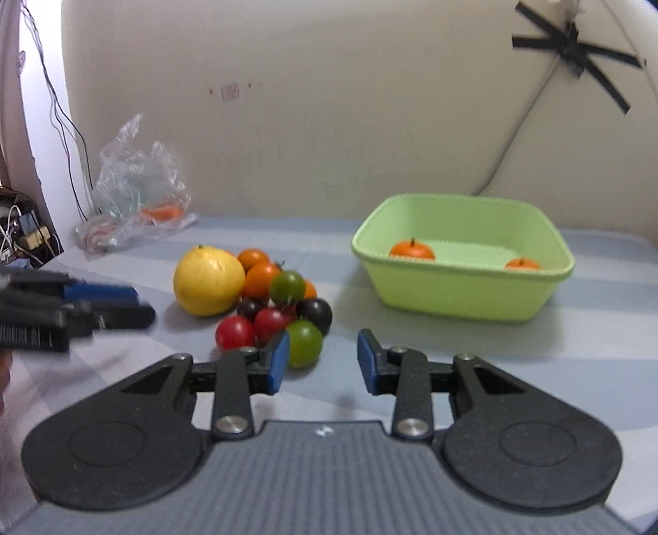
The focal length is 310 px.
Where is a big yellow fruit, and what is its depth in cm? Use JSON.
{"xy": [209, 277], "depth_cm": 24.0}
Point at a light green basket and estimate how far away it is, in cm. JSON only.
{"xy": [473, 236], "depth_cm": 31.9}
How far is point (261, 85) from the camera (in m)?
0.403
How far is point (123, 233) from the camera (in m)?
0.448
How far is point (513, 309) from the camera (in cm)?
18.9
